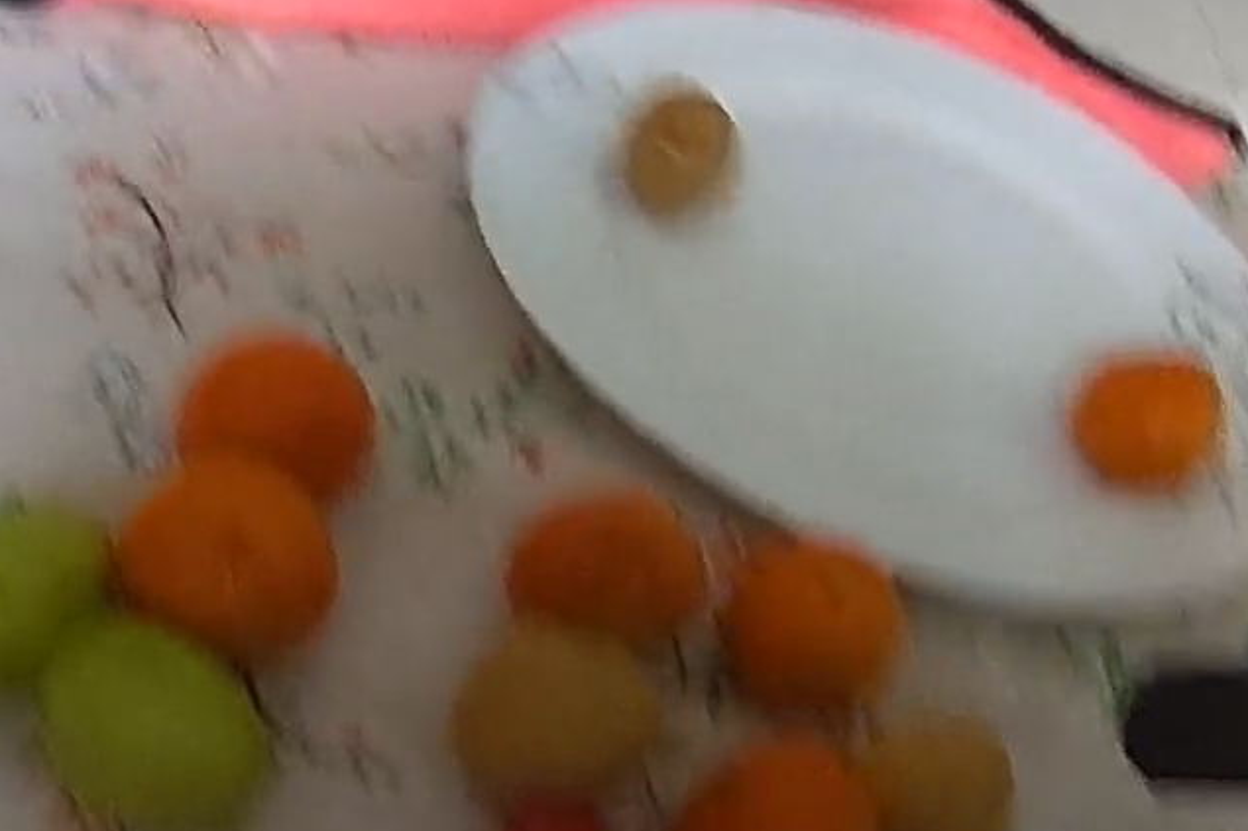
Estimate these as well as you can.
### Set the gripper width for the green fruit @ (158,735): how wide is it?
3.5 cm

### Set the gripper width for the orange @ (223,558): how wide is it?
3.2 cm

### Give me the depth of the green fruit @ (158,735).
20.1 cm

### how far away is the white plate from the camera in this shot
30.6 cm

